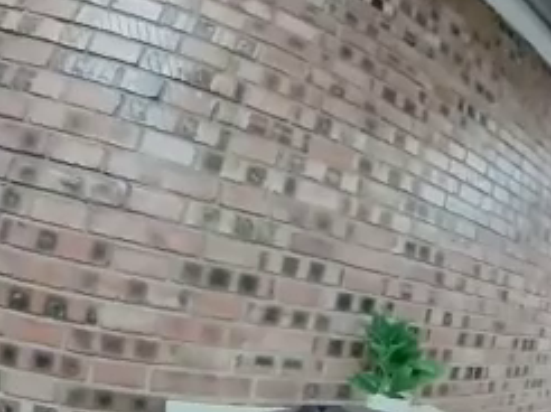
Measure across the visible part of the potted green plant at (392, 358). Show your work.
True span ~ 18.4 cm
Opposite edges: (362, 389), (417, 333)
Apparent span = sqrt((417 - 362)**2 + (389 - 333)**2) = 78 px
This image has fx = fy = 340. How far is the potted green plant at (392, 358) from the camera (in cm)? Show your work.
Distance from the camera = focal length * true span / apparent span = 340 * 18.4 / 78 = 80.2 cm
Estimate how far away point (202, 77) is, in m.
0.69
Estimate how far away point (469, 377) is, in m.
1.11
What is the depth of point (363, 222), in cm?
88.4
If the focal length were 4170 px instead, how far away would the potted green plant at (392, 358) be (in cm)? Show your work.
Distance from the camera = focal length * true span / apparent span = 4170 * 18.4 / 78 = 983.7 cm
